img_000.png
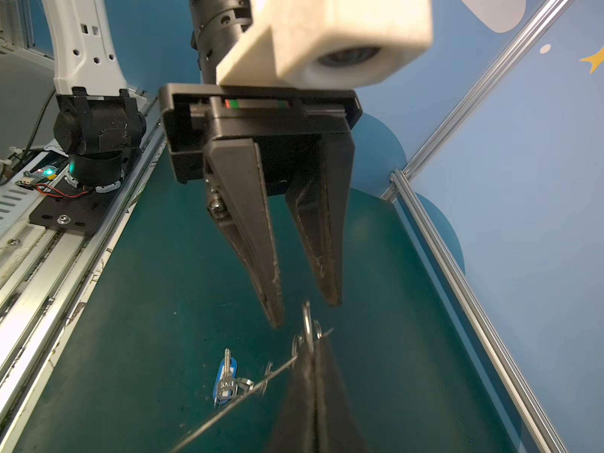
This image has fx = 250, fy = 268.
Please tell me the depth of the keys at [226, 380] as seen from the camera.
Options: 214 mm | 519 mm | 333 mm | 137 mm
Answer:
333 mm
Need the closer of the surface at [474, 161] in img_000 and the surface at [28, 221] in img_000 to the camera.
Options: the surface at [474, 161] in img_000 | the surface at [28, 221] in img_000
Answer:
the surface at [28, 221] in img_000
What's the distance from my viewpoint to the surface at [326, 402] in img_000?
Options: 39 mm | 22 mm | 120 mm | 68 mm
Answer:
68 mm
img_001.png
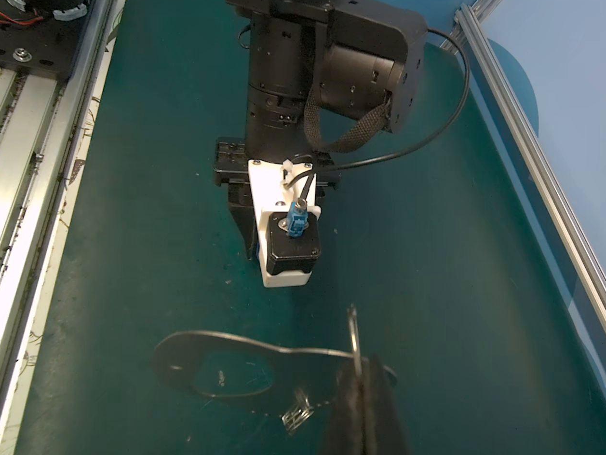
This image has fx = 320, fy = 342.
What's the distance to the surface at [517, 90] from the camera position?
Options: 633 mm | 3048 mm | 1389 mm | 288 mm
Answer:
633 mm
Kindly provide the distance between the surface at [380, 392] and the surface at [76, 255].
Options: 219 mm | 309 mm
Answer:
309 mm
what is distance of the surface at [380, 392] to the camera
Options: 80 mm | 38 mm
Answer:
80 mm
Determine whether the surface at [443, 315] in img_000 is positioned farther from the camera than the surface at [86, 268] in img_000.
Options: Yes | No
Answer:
Yes
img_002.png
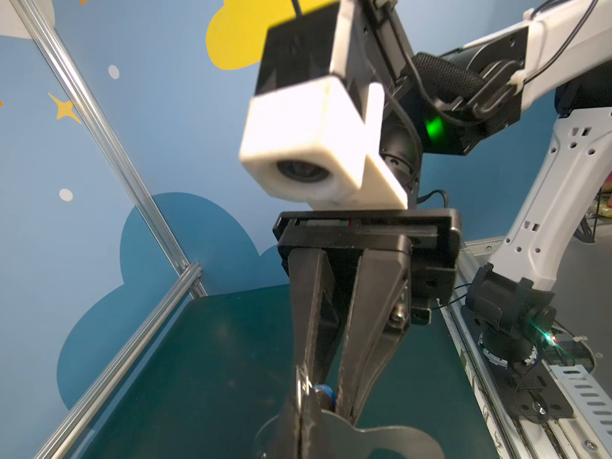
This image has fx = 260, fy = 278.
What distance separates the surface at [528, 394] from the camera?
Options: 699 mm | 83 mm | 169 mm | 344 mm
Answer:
344 mm
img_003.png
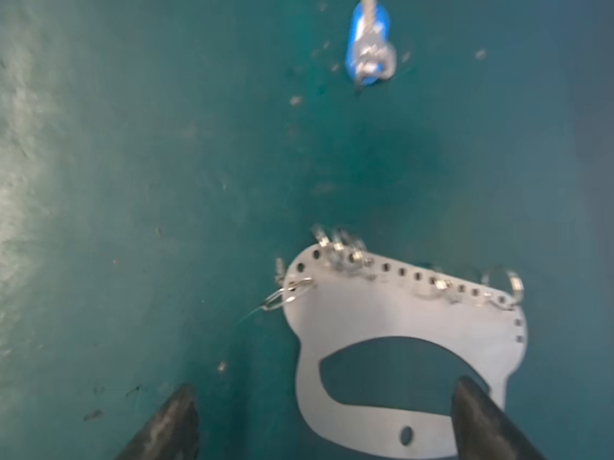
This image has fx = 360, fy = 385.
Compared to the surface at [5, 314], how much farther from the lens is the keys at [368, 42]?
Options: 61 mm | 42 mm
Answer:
61 mm
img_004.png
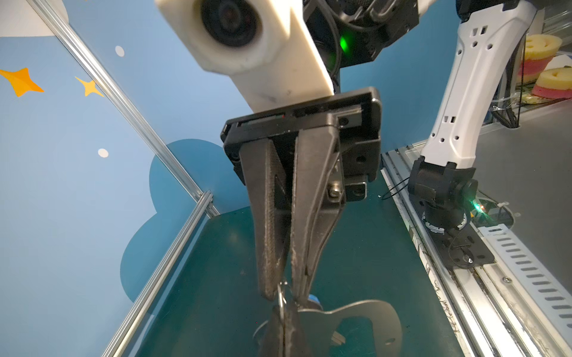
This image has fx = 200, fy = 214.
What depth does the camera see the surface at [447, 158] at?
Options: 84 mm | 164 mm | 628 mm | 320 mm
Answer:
320 mm
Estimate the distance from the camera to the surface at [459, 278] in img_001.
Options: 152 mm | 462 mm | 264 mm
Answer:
462 mm
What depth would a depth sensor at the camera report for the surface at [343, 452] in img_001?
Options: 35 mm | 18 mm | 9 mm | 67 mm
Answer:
67 mm
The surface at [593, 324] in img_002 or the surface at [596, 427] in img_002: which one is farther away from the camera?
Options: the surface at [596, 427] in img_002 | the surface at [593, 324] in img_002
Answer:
the surface at [593, 324] in img_002
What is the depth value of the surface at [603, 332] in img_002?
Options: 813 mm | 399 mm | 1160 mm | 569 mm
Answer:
399 mm
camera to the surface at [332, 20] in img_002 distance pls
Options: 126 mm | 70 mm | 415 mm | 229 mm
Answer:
70 mm
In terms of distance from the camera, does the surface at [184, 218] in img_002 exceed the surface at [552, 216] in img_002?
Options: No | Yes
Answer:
Yes
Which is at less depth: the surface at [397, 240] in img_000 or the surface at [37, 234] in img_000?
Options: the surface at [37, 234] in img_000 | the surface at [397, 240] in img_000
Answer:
the surface at [37, 234] in img_000
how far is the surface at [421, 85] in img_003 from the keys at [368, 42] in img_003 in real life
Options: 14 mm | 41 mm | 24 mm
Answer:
41 mm
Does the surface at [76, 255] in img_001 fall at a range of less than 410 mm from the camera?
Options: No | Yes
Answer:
Yes
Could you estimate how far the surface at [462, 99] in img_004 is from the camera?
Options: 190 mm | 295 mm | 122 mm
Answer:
295 mm
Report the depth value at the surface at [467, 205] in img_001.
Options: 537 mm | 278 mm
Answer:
537 mm
